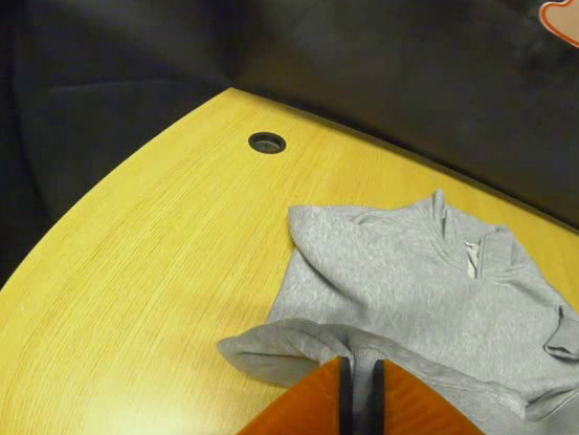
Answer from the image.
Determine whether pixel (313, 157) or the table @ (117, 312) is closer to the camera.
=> table @ (117, 312)
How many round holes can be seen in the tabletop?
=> There is one round hole in the tabletop.
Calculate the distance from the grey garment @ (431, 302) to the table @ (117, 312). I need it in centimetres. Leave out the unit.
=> 28.3
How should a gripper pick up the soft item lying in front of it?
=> Pinch a raised fold and lift gently.
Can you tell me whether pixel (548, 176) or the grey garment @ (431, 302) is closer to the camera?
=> grey garment @ (431, 302)
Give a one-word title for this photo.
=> Laundry
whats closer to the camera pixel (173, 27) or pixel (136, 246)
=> pixel (136, 246)
